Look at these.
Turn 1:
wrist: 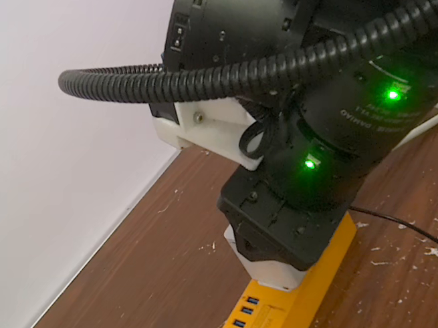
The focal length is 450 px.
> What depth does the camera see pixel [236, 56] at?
7.3 in
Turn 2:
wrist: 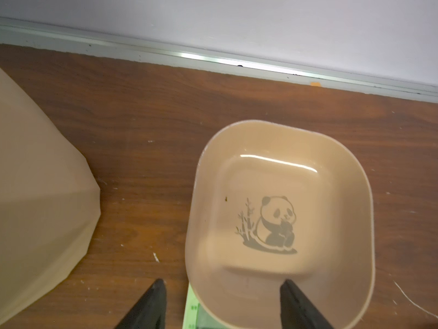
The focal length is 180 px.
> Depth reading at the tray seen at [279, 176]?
7.0 in
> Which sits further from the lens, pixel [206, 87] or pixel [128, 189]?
Pixel [206, 87]
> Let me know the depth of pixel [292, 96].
10.5 in
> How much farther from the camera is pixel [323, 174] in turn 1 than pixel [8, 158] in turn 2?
5.6 in
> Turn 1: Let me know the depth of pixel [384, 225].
16.0 in
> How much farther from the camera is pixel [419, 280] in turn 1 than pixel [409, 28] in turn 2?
5.2 in
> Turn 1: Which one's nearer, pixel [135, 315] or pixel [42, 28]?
Pixel [135, 315]
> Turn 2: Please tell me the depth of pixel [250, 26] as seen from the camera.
9.3 in
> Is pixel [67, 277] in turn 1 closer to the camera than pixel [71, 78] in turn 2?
No
